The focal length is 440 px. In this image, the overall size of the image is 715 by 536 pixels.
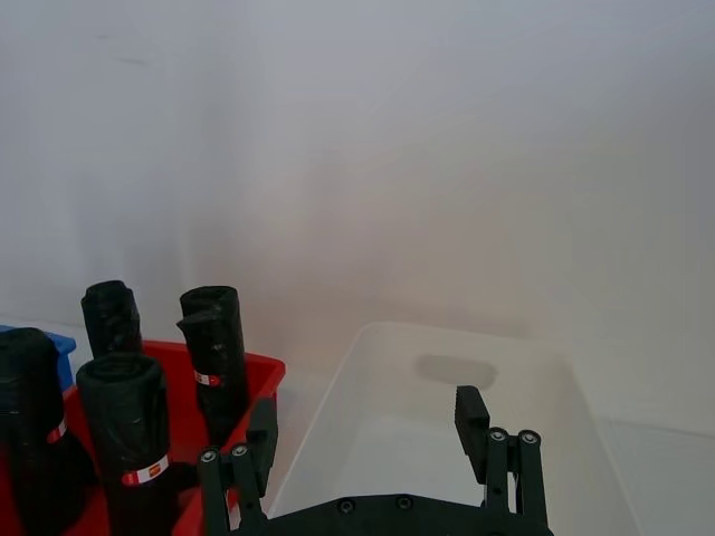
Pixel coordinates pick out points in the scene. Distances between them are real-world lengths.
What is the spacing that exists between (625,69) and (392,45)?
0.20 metres

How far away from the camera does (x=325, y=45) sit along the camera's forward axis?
41.8 centimetres

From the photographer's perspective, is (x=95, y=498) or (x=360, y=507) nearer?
(x=360, y=507)

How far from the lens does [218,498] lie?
0.408 ft

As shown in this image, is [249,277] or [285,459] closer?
[285,459]

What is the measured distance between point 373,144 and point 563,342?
0.29 metres

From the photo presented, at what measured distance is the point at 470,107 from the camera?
0.41m

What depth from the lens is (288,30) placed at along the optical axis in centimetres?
42.1

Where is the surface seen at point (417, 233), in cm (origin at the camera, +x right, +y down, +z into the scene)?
(6.4, -3.6, 46.1)

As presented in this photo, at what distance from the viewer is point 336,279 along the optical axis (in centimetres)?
50.2

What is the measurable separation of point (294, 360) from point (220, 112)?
0.994 feet

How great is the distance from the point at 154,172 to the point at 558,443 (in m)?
0.50

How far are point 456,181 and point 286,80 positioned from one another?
0.645ft

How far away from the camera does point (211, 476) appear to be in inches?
5.16

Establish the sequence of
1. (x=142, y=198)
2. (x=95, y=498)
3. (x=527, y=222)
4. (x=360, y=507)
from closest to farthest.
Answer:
1. (x=360, y=507)
2. (x=95, y=498)
3. (x=527, y=222)
4. (x=142, y=198)

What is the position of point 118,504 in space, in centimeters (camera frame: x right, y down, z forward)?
(-15.4, 15.3, 28.3)

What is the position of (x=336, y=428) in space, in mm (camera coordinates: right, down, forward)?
(-16, 133, 364)

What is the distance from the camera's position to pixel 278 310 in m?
0.53

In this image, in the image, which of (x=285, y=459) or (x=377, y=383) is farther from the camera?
(x=377, y=383)

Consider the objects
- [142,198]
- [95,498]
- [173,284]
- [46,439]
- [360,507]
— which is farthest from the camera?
[173,284]

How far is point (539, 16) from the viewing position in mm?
370

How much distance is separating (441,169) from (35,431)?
393 mm

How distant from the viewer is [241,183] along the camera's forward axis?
1.600ft
